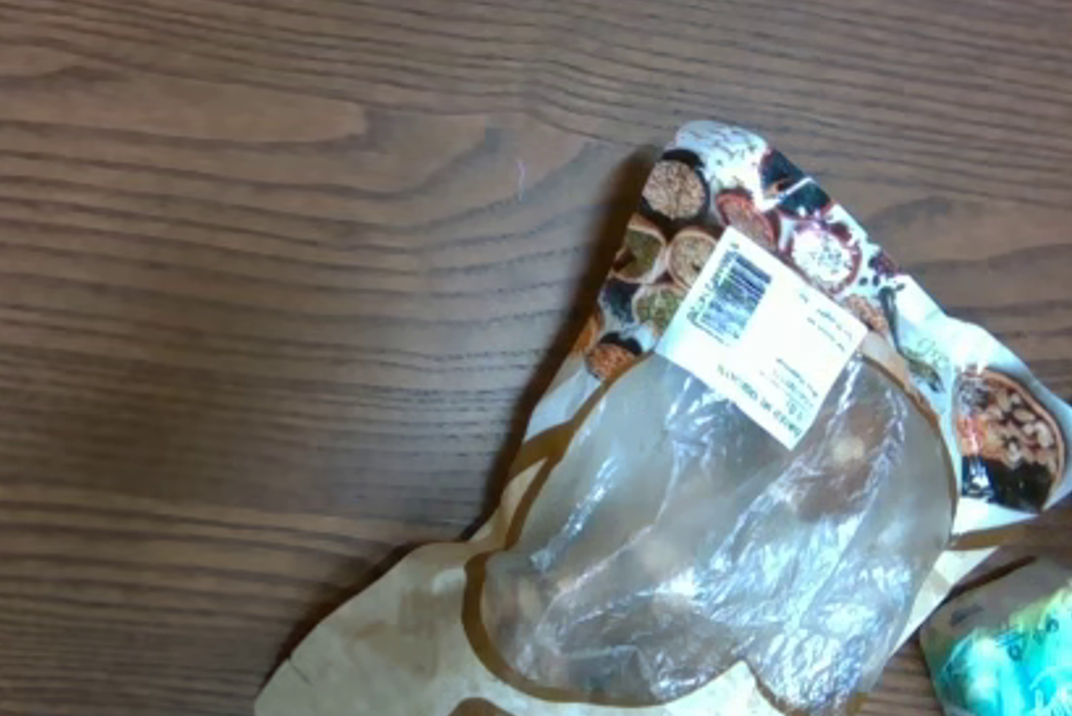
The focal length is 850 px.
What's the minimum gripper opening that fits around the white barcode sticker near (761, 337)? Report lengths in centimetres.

That'd be about 4.6 centimeters.

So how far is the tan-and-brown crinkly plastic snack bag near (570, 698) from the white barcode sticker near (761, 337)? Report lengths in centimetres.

That's roughly 10.7 centimeters.

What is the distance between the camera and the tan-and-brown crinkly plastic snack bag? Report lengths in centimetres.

Maybe 22.4 centimeters.

